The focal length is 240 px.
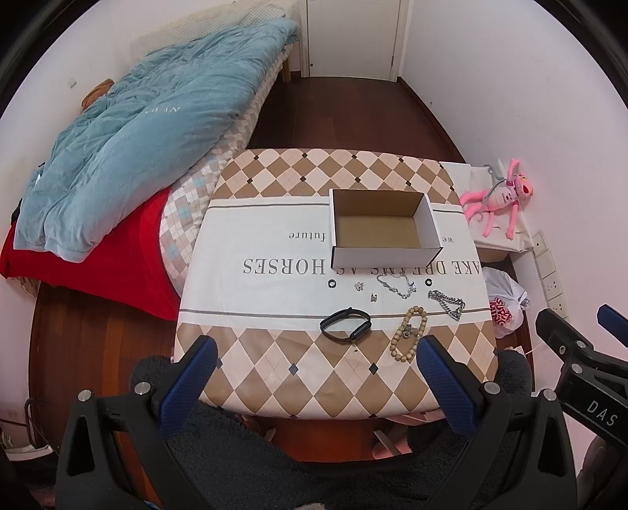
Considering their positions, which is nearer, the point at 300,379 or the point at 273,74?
the point at 300,379

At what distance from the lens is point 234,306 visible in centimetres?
38.1

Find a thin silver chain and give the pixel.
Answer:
(396, 285)

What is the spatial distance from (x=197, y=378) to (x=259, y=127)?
1.626 meters

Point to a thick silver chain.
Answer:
[447,302]

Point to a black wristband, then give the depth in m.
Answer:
(345,325), 0.368 m

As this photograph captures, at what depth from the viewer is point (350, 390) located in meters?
0.322

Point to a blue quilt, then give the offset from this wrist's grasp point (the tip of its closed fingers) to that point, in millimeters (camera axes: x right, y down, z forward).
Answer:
(137, 145), offset (-378, -293, 228)

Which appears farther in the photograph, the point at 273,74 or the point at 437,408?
the point at 273,74

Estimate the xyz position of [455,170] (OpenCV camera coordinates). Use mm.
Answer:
(613, -422, 866)

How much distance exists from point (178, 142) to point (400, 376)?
624 mm

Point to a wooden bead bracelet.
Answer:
[409,332]

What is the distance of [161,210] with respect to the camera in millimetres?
417

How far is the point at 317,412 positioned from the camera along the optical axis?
0.309m

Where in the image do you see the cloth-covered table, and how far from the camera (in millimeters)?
(274,243), 435 millimeters

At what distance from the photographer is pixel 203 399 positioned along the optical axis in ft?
1.021

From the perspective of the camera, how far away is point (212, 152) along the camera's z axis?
0.546 m

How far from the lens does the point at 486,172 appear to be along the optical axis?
843 mm

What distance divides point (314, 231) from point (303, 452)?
69.9 cm

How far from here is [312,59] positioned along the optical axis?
1611mm

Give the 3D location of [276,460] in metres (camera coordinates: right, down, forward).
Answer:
(-0.056, 0.274, 0.255)

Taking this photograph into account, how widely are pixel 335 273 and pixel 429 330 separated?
0.618 feet

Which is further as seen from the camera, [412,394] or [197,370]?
[412,394]
